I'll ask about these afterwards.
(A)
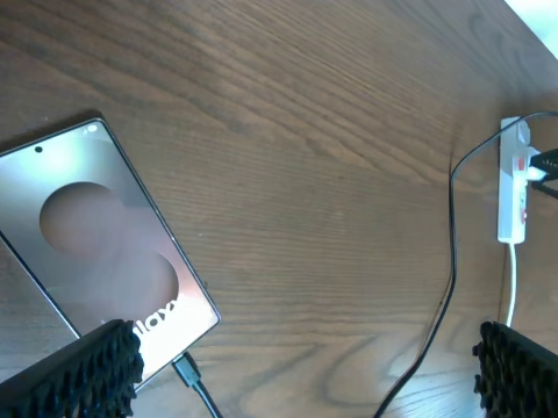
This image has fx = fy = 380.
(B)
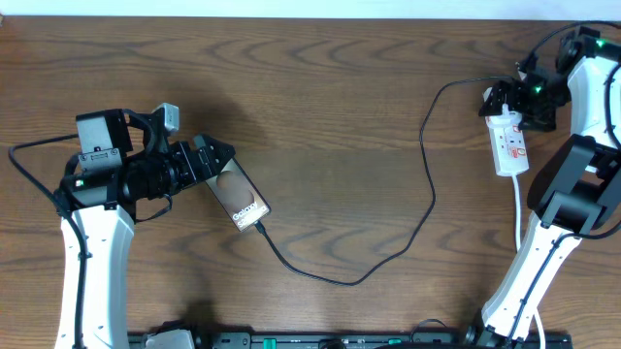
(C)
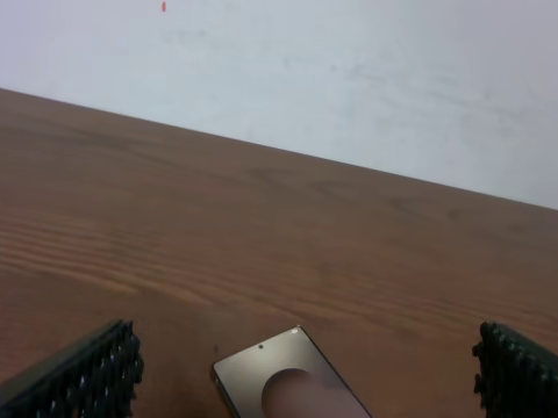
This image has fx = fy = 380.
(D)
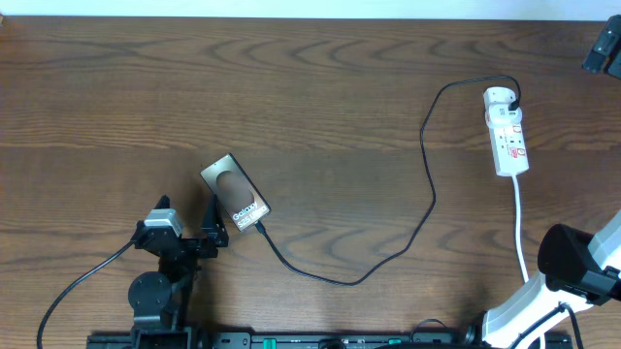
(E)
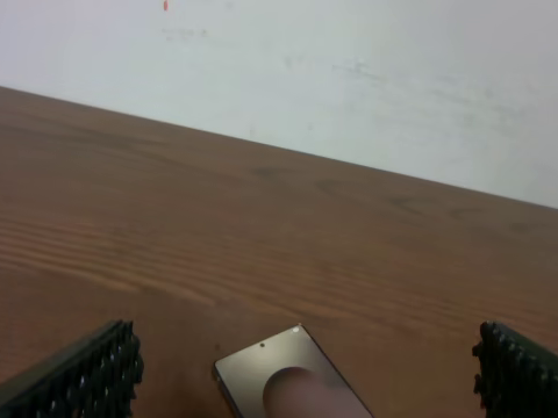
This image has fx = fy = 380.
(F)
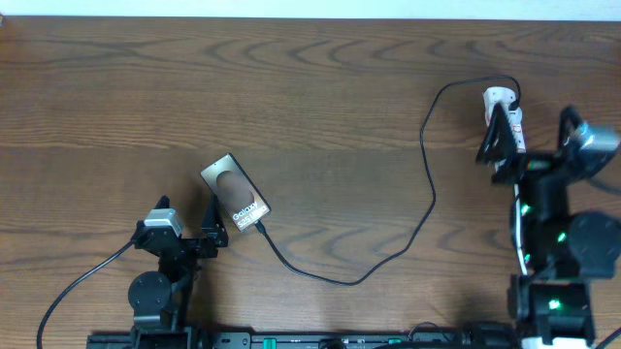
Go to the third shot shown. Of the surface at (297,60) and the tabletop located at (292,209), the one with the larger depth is the surface at (297,60).
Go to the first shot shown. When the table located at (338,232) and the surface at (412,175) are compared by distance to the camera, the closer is the table located at (338,232).
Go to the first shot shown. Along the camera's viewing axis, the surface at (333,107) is 370 mm out.
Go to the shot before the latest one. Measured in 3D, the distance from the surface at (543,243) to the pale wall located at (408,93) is 298 mm.
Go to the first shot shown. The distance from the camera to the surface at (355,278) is 387 mm.
